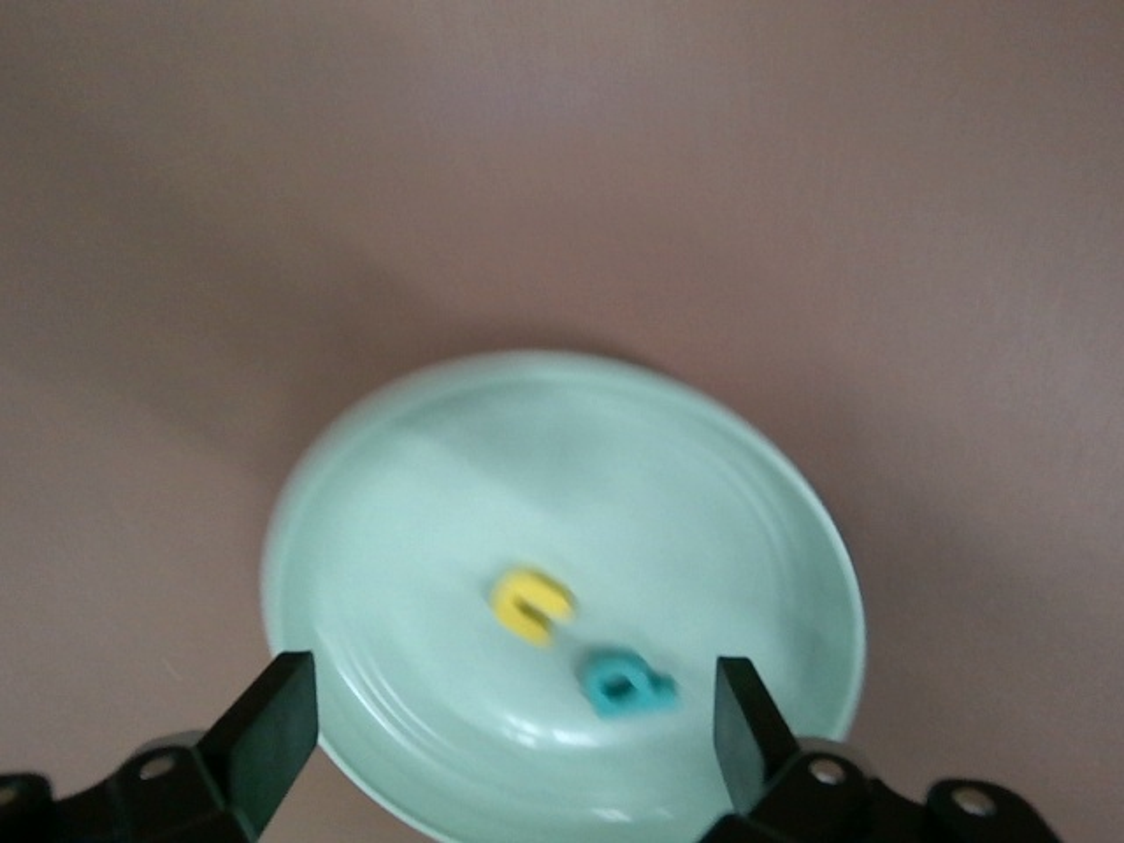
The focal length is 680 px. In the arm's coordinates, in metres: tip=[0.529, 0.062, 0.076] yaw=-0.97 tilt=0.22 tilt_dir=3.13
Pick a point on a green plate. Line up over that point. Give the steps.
Green plate: pixel (703, 476)
Spot straight below the gripper: (559, 536)
Gap right in the image: about 0.048 m
Gap up in the image: about 0.025 m
Image right, in the arm's axes = (cos(yaw), sin(yaw)) = (cos(-0.97), sin(-0.97)) = (0.565, -0.825)
Image up, in the arm's axes = (-sin(yaw), cos(yaw)) = (0.825, 0.565)
Move = gap right * image right + gap up * image up = 0.048 * (0.565, -0.825) + 0.025 * (0.825, 0.565) = (0.048, -0.025) m
Goal = tip + move = (0.529, 0.062) + (0.048, -0.025) = (0.577, 0.037) m
Distance to move = sqrt(0.048^2 + (-0.025)^2) = 0.054 m
Lined up before the move (within 0.02 m)? 0.054 >= 0.02, so no
